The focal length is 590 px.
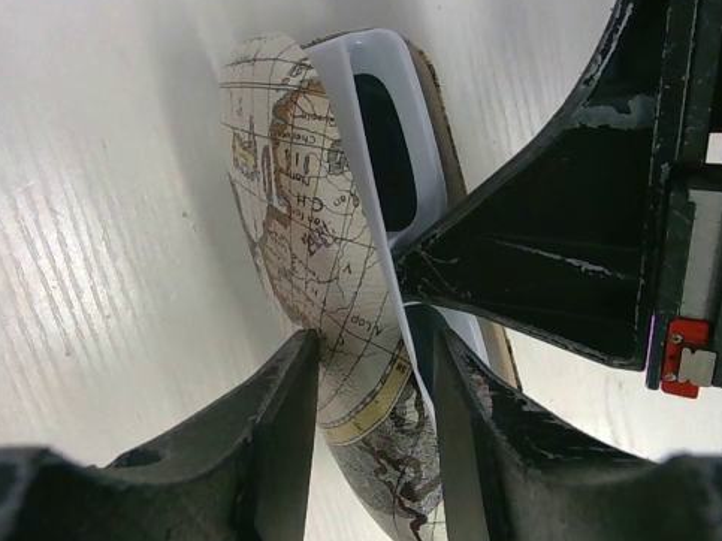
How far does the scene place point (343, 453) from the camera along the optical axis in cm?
15.2

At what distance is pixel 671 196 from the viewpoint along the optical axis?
0.112 meters

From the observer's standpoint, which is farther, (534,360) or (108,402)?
(534,360)

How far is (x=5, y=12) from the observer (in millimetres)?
170

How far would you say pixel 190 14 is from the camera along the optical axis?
184mm

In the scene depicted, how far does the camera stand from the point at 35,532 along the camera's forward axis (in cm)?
3.3

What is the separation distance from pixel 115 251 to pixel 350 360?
0.095 meters

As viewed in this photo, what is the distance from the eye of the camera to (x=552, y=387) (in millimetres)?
249

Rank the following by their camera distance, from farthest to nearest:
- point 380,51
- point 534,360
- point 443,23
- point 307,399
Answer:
1. point 534,360
2. point 443,23
3. point 380,51
4. point 307,399

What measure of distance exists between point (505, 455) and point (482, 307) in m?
0.099

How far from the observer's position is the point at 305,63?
125 millimetres

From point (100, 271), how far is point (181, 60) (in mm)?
72

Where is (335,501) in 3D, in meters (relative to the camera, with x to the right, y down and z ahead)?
(-0.010, 0.090, 0.227)

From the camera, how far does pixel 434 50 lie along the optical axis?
210mm

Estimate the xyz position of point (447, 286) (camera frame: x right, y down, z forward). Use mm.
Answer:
(26, 5, 175)

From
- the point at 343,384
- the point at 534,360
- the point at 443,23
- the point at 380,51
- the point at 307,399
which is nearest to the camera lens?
the point at 307,399

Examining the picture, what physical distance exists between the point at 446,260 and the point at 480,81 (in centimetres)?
8.4

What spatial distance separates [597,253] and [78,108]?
0.513 ft

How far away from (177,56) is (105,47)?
0.068 ft

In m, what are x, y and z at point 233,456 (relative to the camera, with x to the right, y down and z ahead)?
(-0.016, 0.023, 0.073)

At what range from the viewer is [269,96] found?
130 mm

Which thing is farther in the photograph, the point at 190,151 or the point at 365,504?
the point at 190,151
